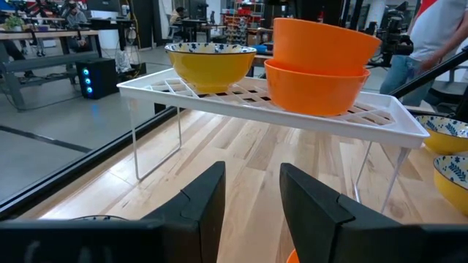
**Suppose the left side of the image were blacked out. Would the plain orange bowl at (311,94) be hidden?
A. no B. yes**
A.

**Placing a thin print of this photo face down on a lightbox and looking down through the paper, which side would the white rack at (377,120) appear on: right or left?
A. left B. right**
A.

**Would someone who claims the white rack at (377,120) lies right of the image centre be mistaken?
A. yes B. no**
B.

